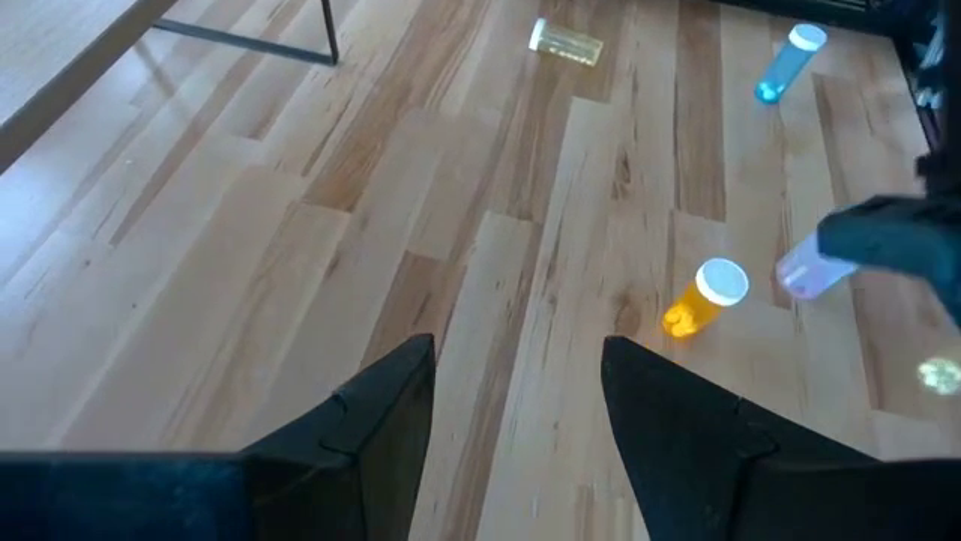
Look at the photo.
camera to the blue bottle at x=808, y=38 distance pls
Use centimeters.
38.5 centimeters.
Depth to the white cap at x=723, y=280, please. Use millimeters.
263 millimeters.
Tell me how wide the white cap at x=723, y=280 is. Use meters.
0.027 meters.
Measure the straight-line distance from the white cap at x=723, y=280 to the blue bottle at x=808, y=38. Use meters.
0.262 meters.
